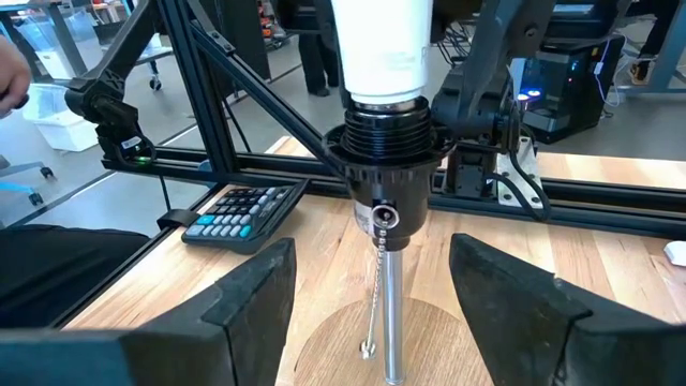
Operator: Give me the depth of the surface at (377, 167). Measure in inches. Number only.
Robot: 5.9
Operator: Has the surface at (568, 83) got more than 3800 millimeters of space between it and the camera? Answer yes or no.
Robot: no
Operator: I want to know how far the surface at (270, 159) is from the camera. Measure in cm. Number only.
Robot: 52.5
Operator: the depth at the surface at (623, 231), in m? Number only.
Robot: 0.351
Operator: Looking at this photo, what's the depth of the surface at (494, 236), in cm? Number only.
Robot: 36.9
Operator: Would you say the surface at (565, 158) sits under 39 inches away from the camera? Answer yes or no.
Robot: yes
